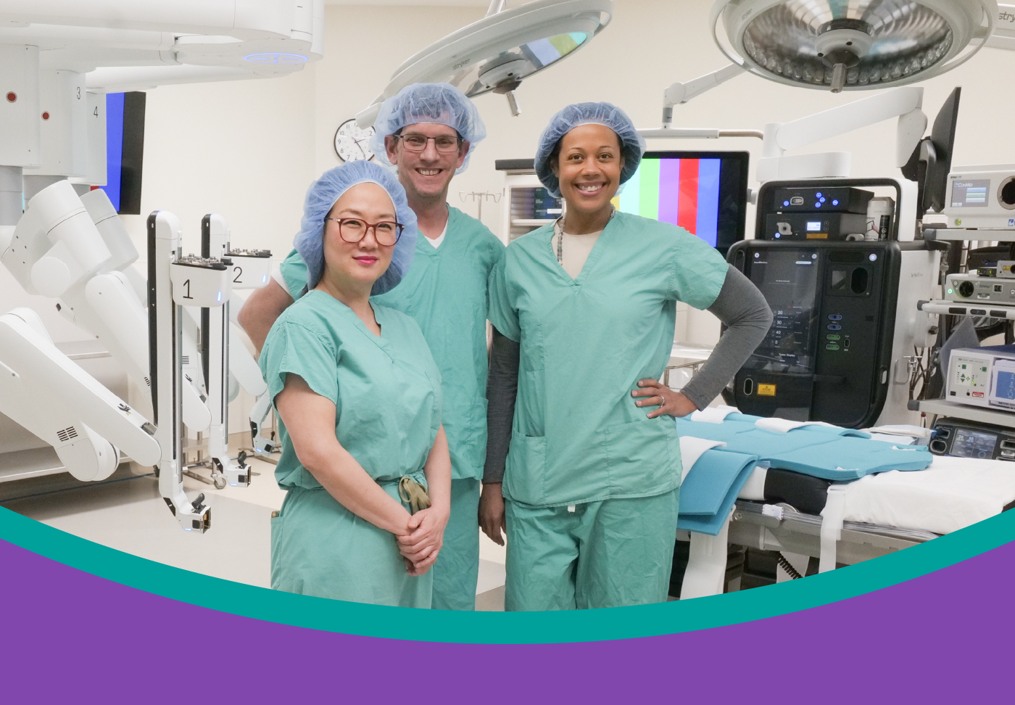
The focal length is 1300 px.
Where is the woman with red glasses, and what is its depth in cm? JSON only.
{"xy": [355, 405], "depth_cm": 257.7}
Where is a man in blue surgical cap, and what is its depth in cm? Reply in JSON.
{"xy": [431, 299], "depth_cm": 302.3}
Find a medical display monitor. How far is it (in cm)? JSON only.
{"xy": [692, 193], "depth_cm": 498.0}
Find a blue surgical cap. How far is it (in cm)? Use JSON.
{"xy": [325, 204], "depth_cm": 269.1}
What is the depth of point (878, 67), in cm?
245.4
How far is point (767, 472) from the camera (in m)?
3.34
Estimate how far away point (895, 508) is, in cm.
316.9
